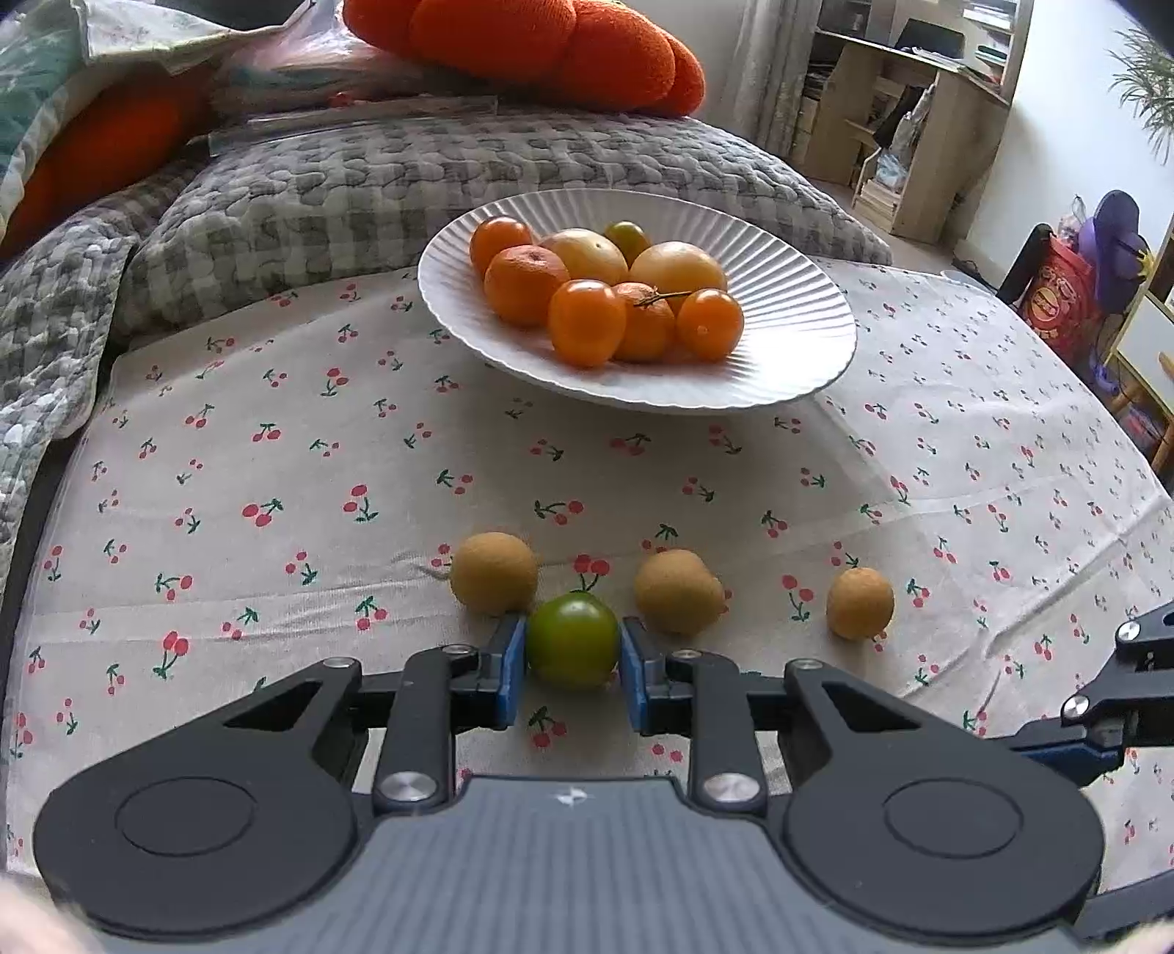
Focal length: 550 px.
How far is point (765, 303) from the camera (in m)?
0.264
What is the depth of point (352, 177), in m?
0.269
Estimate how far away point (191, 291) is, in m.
0.245
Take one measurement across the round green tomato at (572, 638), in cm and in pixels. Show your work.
True span ≈ 2.8 cm
Edges: (572, 591), (572, 690)
Span in the image = 690 - 591 = 99 px
